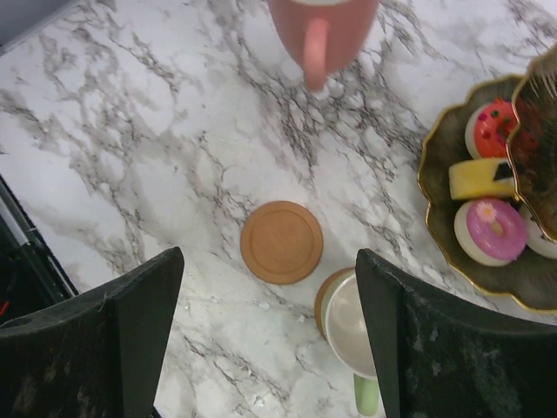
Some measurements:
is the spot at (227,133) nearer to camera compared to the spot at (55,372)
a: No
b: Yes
a
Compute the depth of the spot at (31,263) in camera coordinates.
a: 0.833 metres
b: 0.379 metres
b
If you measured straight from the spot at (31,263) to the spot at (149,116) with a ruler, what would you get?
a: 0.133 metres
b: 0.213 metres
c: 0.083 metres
b
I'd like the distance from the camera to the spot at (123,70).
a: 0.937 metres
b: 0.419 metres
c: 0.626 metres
b
